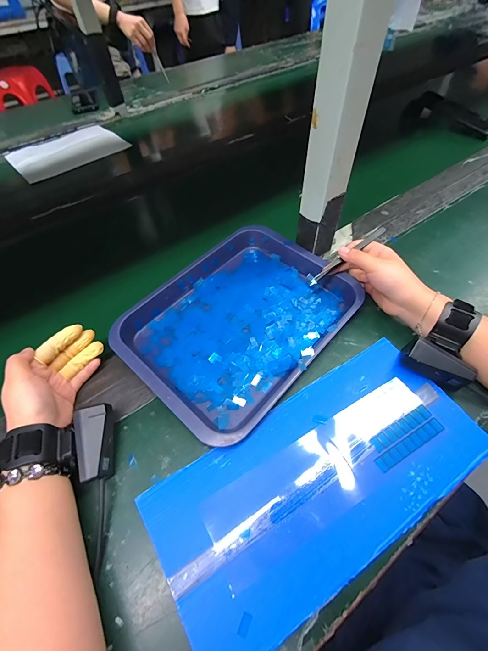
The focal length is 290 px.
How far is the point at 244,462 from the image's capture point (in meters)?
0.296

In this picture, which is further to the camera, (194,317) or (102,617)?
(194,317)

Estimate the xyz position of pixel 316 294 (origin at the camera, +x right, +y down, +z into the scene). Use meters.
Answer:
(0.103, -0.045, 0.415)

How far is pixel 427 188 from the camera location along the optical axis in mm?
566

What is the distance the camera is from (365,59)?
0.266 meters

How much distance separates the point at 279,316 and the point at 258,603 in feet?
0.934

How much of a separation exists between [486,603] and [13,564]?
0.328 metres

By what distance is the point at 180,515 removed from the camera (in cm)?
26.9

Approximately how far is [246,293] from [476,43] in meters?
1.892

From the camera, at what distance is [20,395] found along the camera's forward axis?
0.273 metres

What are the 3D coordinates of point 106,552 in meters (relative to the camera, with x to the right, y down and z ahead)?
(-0.124, 0.204, 0.263)

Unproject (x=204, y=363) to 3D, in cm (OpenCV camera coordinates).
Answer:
(-4.8, 4.7, 35.6)

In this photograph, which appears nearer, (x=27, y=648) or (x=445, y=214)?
(x=27, y=648)

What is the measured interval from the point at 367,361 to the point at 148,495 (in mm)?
277

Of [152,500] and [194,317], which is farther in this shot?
[194,317]

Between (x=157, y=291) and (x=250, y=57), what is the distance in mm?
1493

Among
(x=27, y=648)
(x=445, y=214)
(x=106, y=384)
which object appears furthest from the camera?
(x=445, y=214)

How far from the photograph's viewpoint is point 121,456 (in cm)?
30.9

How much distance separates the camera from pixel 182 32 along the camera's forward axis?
178.7cm

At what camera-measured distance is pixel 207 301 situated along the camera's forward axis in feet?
1.348

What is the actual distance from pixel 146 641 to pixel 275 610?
0.105 metres

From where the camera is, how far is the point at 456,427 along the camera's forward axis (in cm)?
30.4

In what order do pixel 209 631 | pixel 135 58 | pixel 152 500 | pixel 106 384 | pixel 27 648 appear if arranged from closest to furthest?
1. pixel 27 648
2. pixel 209 631
3. pixel 152 500
4. pixel 106 384
5. pixel 135 58
